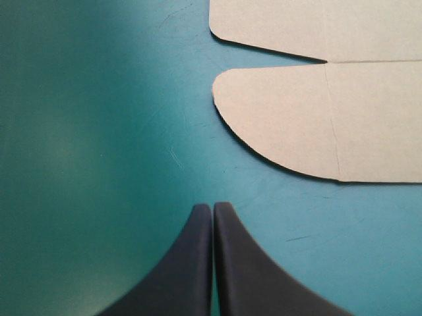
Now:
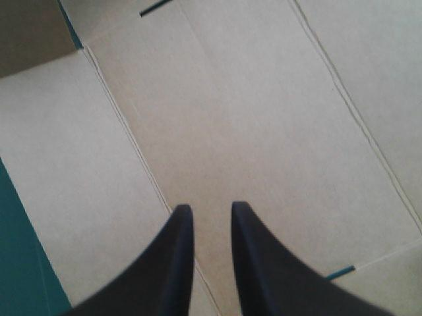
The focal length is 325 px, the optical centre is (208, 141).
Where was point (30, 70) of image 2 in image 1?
out of view
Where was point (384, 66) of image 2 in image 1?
out of view
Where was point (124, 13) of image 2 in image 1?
out of view
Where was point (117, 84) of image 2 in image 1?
out of view
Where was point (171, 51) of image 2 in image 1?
out of view
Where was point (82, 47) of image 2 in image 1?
out of view
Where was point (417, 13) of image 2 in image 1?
out of view
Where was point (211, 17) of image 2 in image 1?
out of view
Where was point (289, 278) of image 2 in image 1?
on the gripper
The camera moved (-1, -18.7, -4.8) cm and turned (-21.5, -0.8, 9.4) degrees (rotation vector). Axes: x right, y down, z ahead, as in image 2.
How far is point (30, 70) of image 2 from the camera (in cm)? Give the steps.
Match in image 1: out of view, so can't triangulate
Estimated depth: about 30.7 cm
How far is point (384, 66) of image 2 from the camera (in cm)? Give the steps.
Match in image 1: out of view, so can't triangulate
Estimated depth: about 26.5 cm
